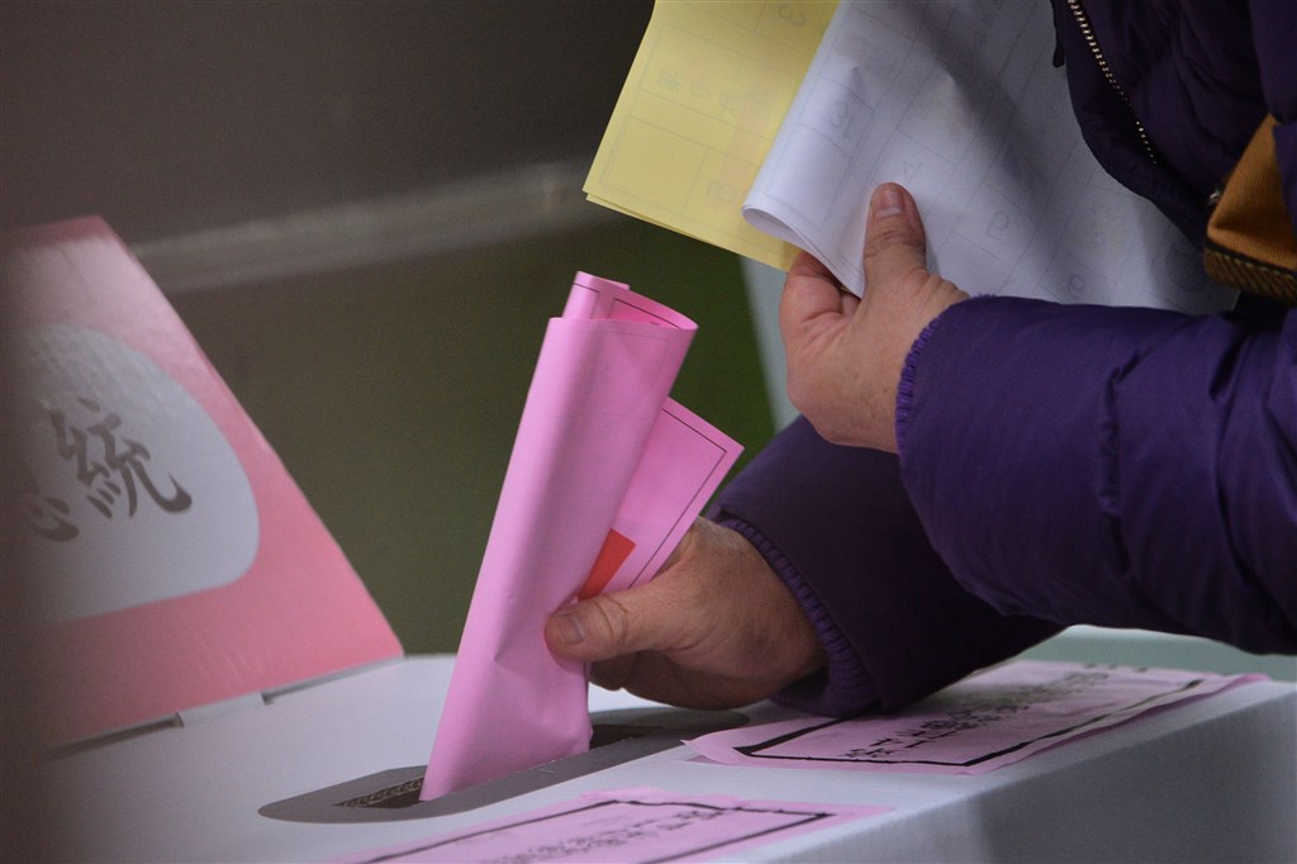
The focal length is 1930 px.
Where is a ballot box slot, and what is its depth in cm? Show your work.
Pixel: (407, 782)
Endpoints: (262, 813), (741, 716)
Size in pixels = sqrt((741 - 262)^2 + (813 - 716)^2) = 489 px
Actual size ≈ 21.3 cm
Depth = focal length * actual size / size in pixels = 1930 * 21.3 / 489 = 84.1 cm
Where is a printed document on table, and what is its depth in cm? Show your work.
Pixel: (969, 718)
Endpoints: (701, 754), (1260, 677)
Size in pixels = sqrt((1260 - 701)^2 + (754 - 677)^2) = 564 px
Actual size ≈ 25.4 cm
Depth = focal length * actual size / size in pixels = 1930 * 25.4 / 564 = 86.9 cm
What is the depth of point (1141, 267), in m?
0.858
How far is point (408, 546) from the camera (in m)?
1.196
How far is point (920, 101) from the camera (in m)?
0.828
